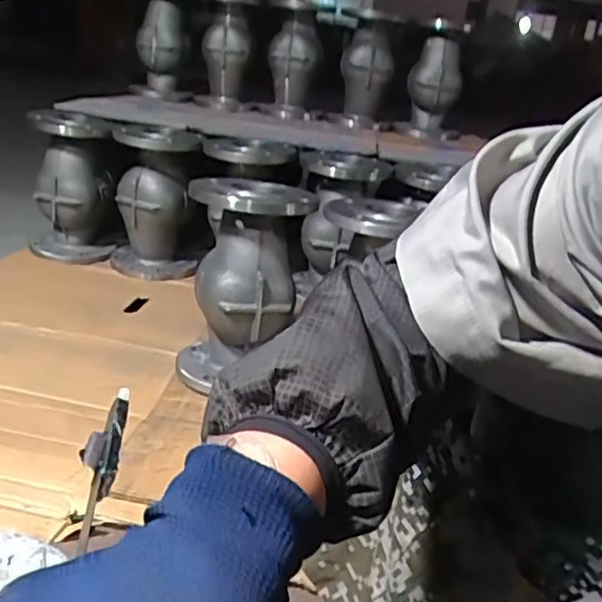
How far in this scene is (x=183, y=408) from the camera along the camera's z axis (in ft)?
2.791

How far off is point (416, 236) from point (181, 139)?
3.068ft

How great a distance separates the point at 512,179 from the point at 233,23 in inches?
50.04

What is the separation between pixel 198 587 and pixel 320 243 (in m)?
1.001

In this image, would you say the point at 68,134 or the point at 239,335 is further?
the point at 68,134

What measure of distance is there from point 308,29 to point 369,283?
1367 millimetres

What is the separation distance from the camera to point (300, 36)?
1.509 metres

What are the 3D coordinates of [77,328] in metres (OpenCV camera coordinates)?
(-0.373, 0.045, 1.045)

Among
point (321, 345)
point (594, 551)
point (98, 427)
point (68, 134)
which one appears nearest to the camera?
point (321, 345)

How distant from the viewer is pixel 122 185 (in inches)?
48.71

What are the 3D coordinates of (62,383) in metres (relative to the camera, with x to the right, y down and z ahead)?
(-0.327, 0.113, 0.860)

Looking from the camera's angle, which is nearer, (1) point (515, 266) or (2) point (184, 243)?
(1) point (515, 266)

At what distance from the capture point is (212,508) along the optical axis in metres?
0.228

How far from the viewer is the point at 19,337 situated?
3.274 feet

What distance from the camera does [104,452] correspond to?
0.288 metres

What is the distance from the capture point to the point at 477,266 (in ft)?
0.985

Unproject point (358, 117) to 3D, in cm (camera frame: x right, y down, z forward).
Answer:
(14.5, -46.0, 157.5)

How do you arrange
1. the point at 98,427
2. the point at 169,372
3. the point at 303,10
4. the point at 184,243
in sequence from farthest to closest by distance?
the point at 303,10 → the point at 184,243 → the point at 169,372 → the point at 98,427

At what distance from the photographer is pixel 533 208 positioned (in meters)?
0.294

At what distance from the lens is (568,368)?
299 mm

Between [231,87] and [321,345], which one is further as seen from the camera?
[231,87]

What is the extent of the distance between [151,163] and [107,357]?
0.426 meters

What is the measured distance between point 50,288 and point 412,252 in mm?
991
